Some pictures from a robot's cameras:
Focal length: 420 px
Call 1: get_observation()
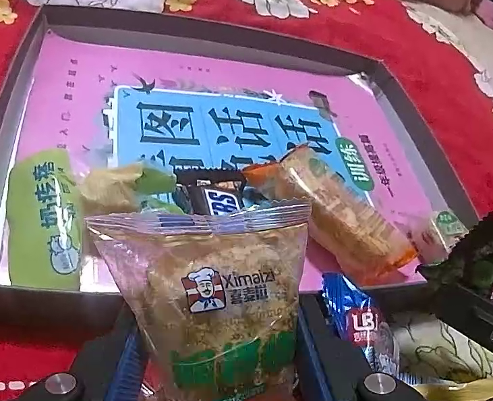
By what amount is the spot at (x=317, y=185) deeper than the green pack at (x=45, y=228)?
5.8 cm

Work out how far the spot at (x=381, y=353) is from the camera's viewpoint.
16.2 cm

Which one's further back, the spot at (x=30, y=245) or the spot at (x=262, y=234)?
The spot at (x=30, y=245)

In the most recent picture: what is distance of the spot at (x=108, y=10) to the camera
27.8 cm

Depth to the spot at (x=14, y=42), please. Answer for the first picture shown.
26.1 cm

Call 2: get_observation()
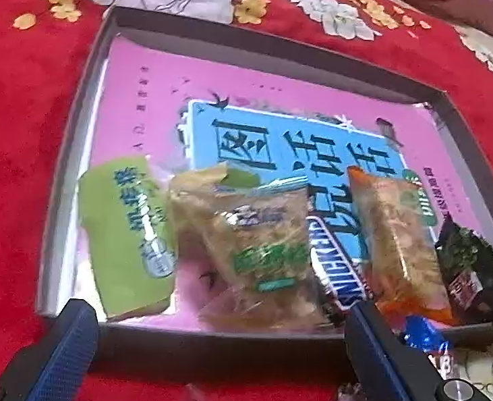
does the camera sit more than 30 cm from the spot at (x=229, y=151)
No

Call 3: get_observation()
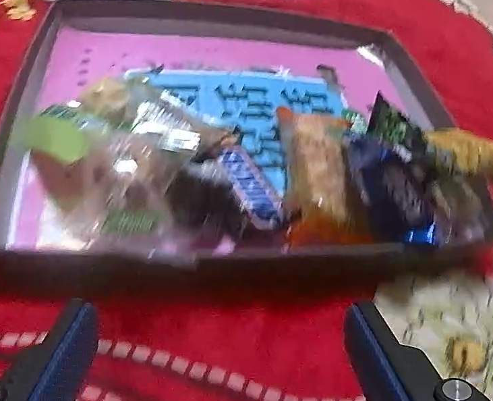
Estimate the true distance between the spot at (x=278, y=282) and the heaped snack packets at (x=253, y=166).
6.5 cm

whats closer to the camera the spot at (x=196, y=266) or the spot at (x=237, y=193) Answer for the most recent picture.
The spot at (x=196, y=266)

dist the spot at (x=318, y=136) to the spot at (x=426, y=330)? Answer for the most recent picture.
13.2 cm

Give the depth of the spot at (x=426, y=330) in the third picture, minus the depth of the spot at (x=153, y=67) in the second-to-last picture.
-6.0 cm

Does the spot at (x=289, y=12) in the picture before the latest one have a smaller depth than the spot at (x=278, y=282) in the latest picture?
No

